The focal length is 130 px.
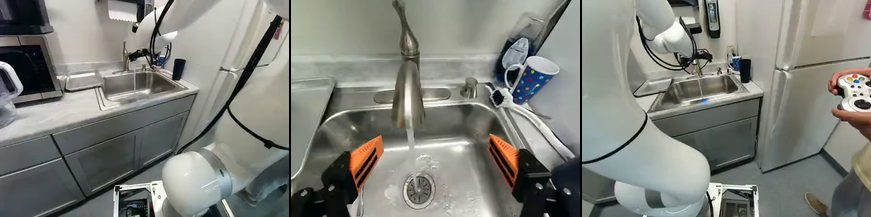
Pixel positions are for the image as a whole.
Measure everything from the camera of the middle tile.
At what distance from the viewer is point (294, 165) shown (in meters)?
0.282

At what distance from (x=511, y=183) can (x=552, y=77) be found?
39.1 cm

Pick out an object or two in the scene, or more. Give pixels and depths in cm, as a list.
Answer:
- tap (408, 99): 19.7 cm
- drain (419, 188): 48.4 cm
- mug (534, 76): 37.7 cm

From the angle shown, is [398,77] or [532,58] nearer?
[398,77]

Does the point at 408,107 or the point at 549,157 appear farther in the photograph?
the point at 549,157

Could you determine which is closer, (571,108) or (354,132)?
(571,108)

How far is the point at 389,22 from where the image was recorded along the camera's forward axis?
0.371m

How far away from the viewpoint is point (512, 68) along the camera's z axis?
451mm

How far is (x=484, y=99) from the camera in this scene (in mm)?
480

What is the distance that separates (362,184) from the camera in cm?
13.3

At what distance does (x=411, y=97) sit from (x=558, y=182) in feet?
1.267

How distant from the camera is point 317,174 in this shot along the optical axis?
12.88 inches

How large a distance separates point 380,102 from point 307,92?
24.4 cm

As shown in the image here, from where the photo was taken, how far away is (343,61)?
0.415 meters

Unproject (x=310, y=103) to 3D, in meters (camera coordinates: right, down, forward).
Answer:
(-0.386, -0.016, 0.404)

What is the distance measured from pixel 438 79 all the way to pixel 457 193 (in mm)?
420

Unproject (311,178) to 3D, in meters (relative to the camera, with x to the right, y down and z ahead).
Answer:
(-0.296, 0.167, 0.309)

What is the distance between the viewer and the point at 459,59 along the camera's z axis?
0.477m
